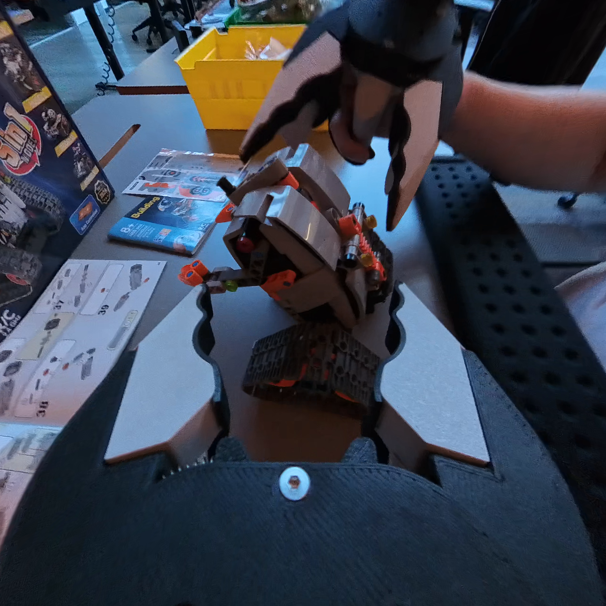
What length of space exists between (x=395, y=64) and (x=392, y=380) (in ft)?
0.70

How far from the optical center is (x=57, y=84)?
8.976 feet

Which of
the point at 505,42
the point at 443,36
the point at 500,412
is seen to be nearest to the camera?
the point at 500,412

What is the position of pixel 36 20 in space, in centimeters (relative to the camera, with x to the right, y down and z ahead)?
(-156.3, -165.1, 151.9)

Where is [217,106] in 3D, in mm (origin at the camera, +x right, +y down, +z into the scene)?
(-152, -347, 461)

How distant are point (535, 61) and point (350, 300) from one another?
3.386 ft

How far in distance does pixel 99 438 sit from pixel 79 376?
222mm

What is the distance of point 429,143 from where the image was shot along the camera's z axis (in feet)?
0.55

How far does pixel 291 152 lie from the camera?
0.478 ft

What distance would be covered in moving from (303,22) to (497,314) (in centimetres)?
77.1

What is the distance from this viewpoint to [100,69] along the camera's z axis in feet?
9.75

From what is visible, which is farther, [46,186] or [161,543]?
[46,186]

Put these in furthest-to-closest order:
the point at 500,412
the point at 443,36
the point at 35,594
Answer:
the point at 443,36 → the point at 500,412 → the point at 35,594

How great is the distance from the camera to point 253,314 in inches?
10.41

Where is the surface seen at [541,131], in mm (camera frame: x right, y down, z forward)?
(245, -176, 268)

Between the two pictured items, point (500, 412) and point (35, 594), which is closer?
point (35, 594)

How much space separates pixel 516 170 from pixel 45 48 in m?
5.80

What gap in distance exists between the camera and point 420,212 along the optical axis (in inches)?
13.59

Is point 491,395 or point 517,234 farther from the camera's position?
point 517,234

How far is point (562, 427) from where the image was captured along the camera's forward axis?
181 millimetres

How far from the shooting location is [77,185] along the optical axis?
0.32 meters

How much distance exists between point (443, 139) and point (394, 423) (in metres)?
0.34

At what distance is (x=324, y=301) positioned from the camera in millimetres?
159
